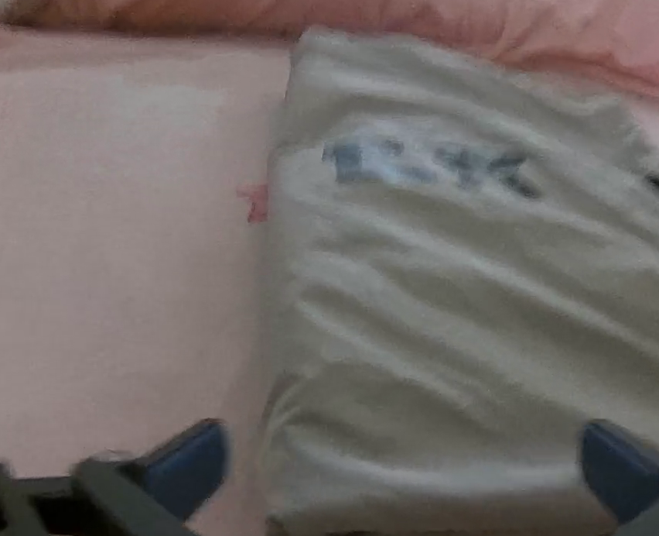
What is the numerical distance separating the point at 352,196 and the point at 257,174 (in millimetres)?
107

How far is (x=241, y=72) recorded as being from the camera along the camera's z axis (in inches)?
21.57

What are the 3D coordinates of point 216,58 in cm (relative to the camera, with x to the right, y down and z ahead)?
(-12.5, -22.2, 58.1)

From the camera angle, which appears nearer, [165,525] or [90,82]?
[165,525]

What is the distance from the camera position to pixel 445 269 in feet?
0.840

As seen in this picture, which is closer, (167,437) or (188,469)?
(188,469)

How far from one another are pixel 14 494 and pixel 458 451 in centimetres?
15.8

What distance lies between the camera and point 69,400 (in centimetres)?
22.9

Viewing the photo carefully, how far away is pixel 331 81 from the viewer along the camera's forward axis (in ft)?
1.330

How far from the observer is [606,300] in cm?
24.9

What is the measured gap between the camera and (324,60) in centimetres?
44.4

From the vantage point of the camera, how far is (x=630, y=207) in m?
0.312

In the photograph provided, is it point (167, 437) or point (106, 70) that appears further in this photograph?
point (106, 70)

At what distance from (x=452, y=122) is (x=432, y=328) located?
18.8 centimetres

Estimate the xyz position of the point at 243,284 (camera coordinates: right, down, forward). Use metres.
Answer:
(-0.045, 0.008, 0.298)

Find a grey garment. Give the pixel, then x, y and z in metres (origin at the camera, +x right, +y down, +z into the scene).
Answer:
(472, 313), at (0.061, 0.019, 0.239)

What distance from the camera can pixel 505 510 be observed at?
18.2cm

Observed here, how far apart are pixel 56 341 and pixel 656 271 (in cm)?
30.2
